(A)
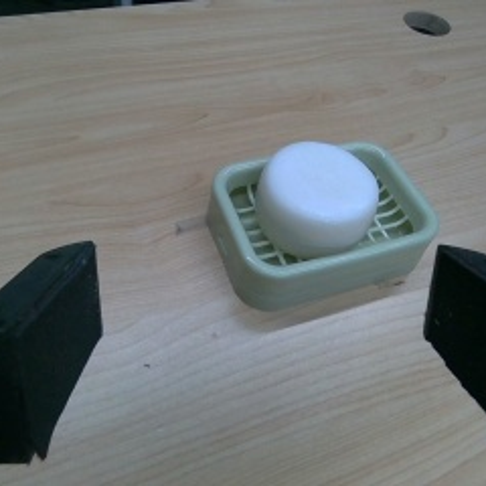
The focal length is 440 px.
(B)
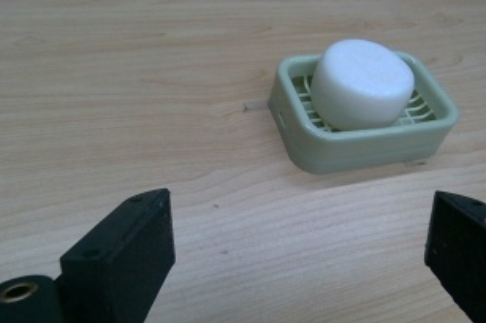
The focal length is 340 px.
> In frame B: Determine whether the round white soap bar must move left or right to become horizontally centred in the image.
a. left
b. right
a. left
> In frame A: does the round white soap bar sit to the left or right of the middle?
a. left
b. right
b. right
